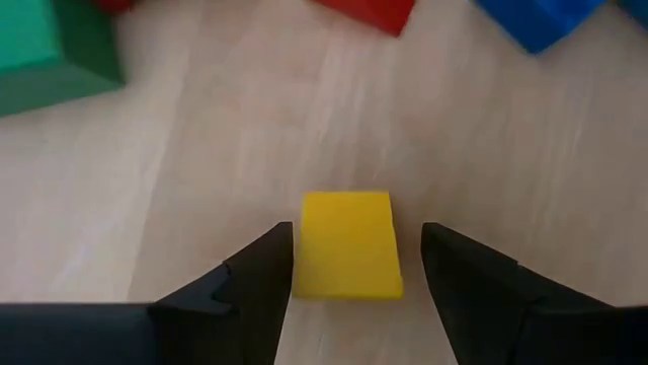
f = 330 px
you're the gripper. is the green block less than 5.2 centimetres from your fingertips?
nope

